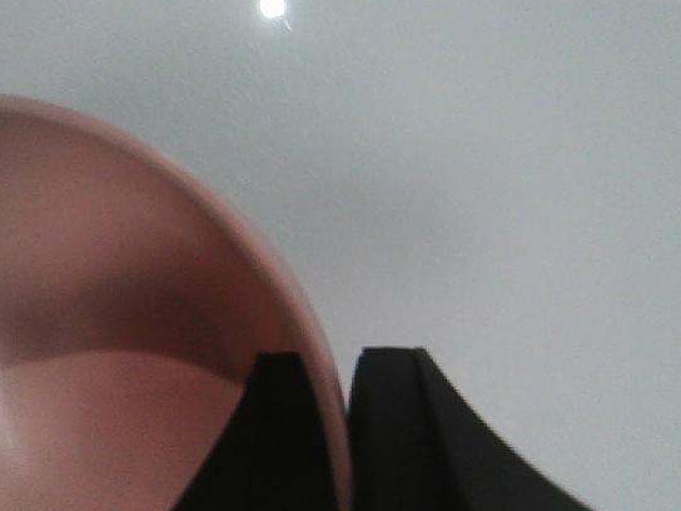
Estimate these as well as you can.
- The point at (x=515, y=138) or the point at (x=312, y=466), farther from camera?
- The point at (x=515, y=138).
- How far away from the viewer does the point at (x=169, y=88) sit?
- 29.6 centimetres.
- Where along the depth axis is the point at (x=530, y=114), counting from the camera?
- 29.4 centimetres.
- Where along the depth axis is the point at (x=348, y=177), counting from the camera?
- 28.9 centimetres.
